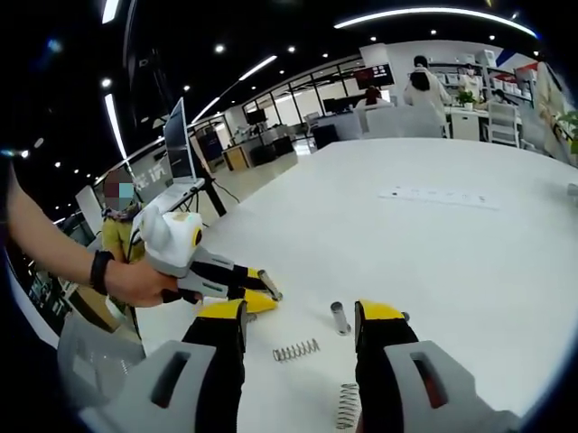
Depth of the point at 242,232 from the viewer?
46.7 centimeters
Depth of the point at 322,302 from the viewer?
23.4 centimeters
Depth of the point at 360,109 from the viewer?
169.4 centimeters
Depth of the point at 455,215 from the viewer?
26.9 centimeters
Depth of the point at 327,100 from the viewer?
449.1 centimeters
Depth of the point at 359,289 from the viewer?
23.3 centimeters
